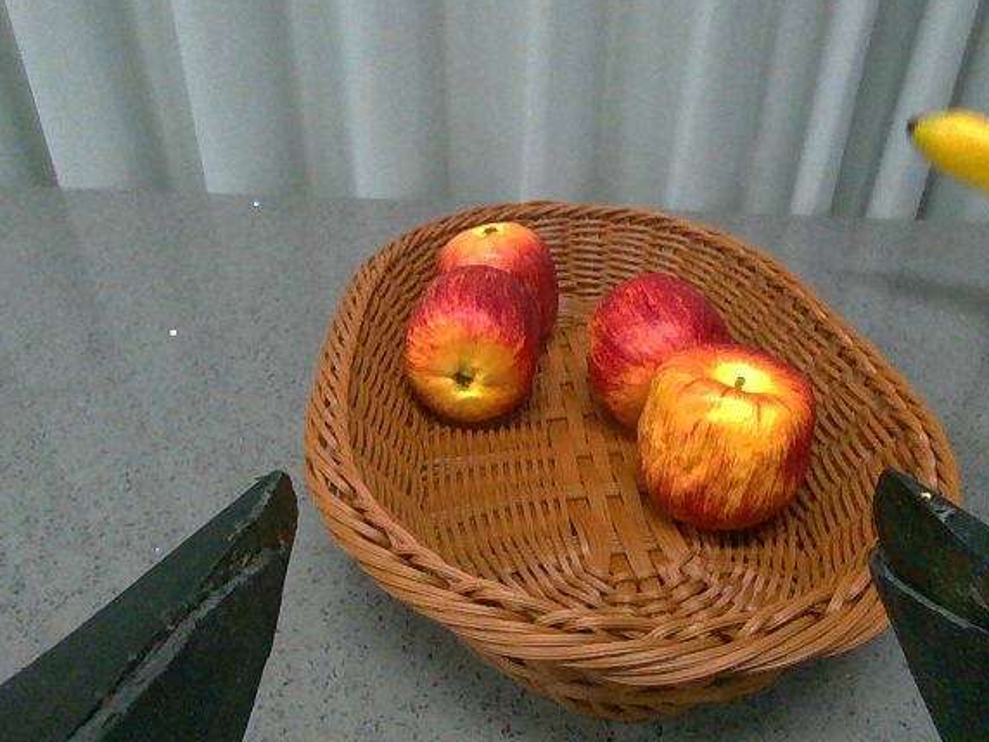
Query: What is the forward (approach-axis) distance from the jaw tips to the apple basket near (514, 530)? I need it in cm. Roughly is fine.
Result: roughly 13 centimetres
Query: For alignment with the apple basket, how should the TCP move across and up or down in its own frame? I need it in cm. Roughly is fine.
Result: 1 centimetre to the left and 14 centimetres down
